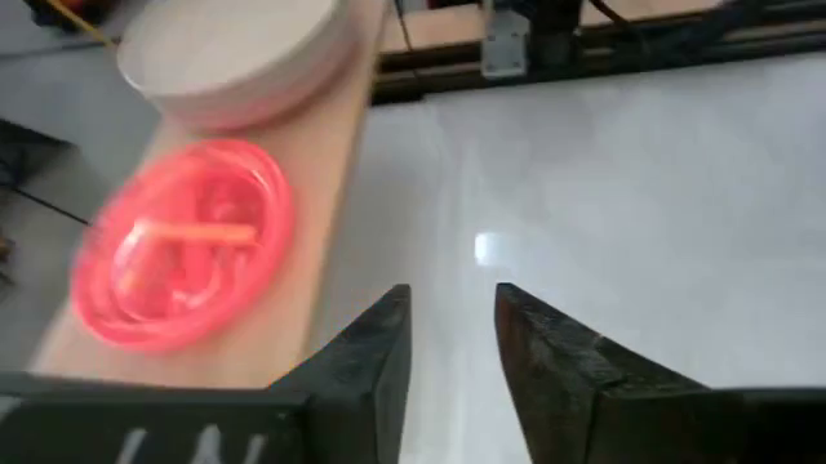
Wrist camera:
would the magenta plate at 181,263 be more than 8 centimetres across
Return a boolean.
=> true
